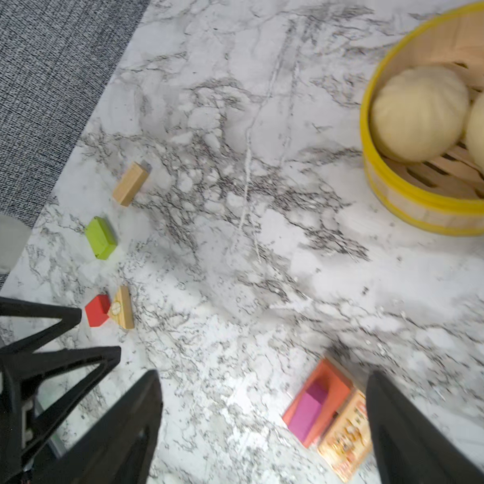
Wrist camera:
Which direction, right or left, would a robot push the lime green block located at [101, 238] to get it to the pink block located at [307, 408]? -> right
Please indicate whether the tan block located at [131, 184] is to the right or left of the gripper jaws in the image. -> left
Look at the tan block located at [131, 184]: is the tower to its left or its right in the photo? -> right
Which vertical direction in the frame gets the pink block located at [307, 408] over to the lime green block located at [101, 238]? -> up
Moving the tower horizontally to reach the round yellow steamer basket located at [433, 218]: right or left? -> right
The tower is the goal; which way does the lime green block located at [101, 238] move relative to the camera: farther or closer? -> closer
Does the tower need to move down or up in the image so that it reaches the tan block located at [131, 184]? -> up
Would going 30 mm forward leave the gripper's fingertips short of the pink block located at [307, 408]? True or false? -> true
